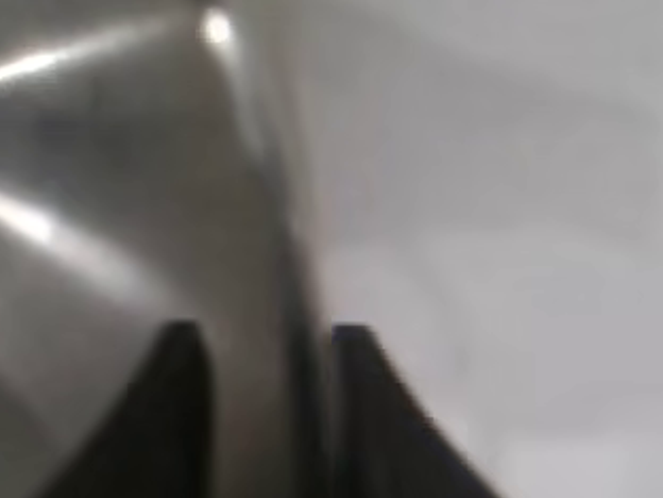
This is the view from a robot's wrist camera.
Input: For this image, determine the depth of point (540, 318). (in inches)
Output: 5.3
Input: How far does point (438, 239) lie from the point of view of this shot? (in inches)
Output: 5.3
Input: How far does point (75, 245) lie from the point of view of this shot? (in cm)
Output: 13.5
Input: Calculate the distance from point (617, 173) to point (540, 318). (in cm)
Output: 2.0
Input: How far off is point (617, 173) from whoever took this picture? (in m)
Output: 0.127
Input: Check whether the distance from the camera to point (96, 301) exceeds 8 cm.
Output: Yep.
